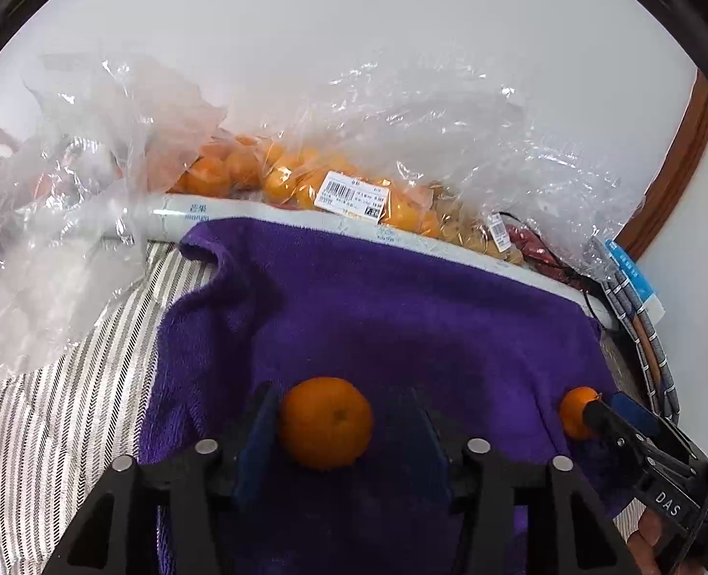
Compute the depth of pixel <175, 331> in camera coordinates.
Answer: 10.5 cm.
Can you tell how much farther the camera is from the purple towel at <396, 306> than from the mandarin at <326, 422>?
Answer: 10.5 cm.
How far is pixel <149, 242> from where the picture was taken?
Answer: 18.5 cm.
Based on this photo, what's the distance between the mandarin at <326, 422> and pixel <471, 245>?
Answer: 22.4 cm.
